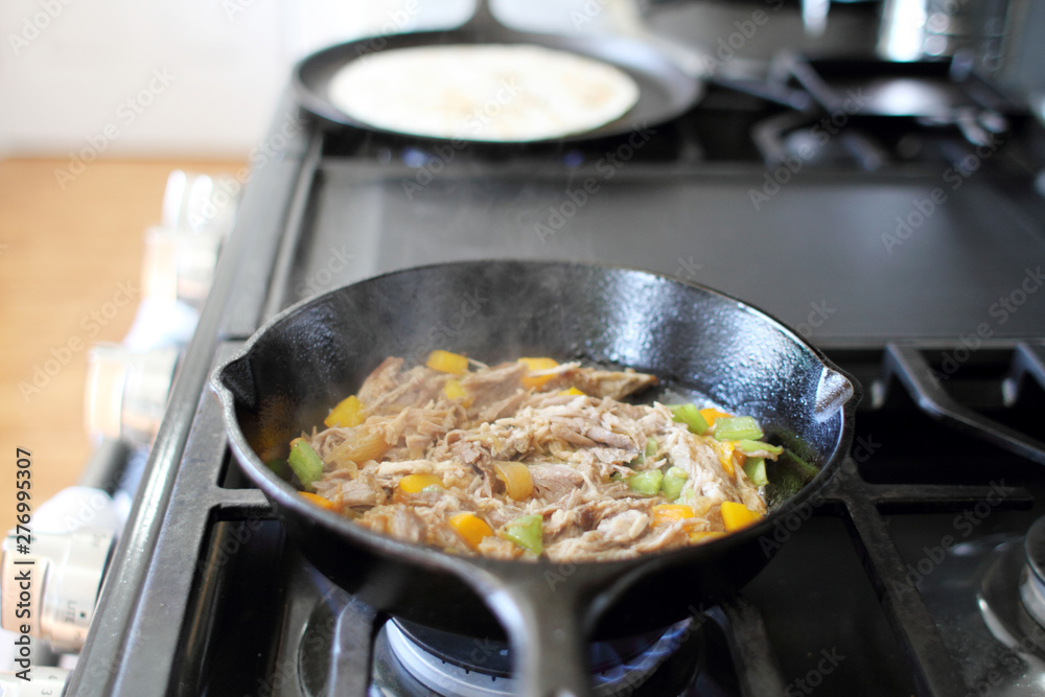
**Question:** length the black pan rim at column 477, row 561 please
Answer in cm. Answer in JSON.
**Answer:** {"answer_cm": 21.7}

**Question:** How wide must the gripper open to fit around the stove control knob at column 128, row 391? Answer in cm. Answer in JSON.
**Answer:** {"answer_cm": 4.5}

**Question:** How long do you think the flour tortilla is? Answer in cm. Answer in JSON.
**Answer:** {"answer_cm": 22.1}

**Question:** Tell me how far it is between the flour tortilla at column 482, row 92 and the stove control knob at column 128, row 391. Answer in cm. Answer in JSON.
**Answer:** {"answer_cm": 36.6}

**Question:** What is the distance between the camera and the black pan rim at column 477, row 561? Answer in cm. Answer in JSON.
**Answer:** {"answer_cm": 40.1}

